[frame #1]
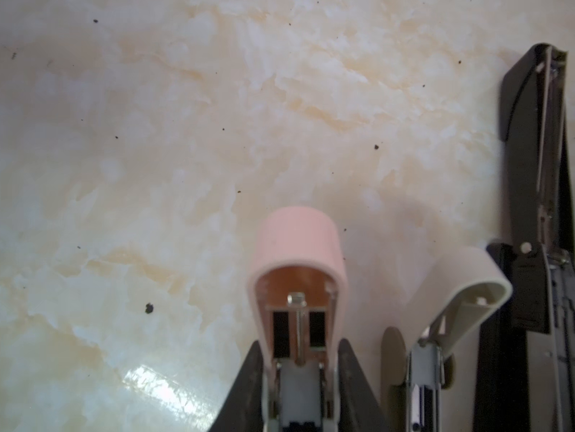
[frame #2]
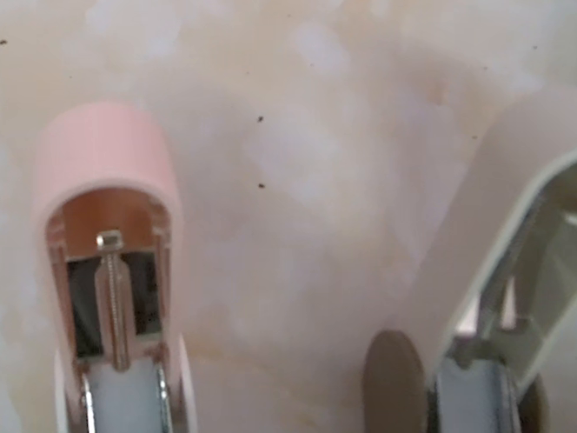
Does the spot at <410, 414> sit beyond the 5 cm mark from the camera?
yep

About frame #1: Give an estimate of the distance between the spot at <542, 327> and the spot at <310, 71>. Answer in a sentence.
I'd say 20.4 cm.

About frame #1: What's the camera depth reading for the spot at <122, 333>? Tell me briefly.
Somewhere near 14.0 cm.

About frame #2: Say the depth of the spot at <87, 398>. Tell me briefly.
About 11.2 cm.

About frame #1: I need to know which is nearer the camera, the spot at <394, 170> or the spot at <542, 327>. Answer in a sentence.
It looks like the spot at <542, 327> is nearer.

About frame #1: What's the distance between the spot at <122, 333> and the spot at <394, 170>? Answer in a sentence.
That's roughly 19.3 cm.

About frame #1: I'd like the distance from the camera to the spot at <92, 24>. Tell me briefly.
Approximately 19.3 cm.

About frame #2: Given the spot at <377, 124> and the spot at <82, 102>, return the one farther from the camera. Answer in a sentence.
My answer is the spot at <377, 124>.

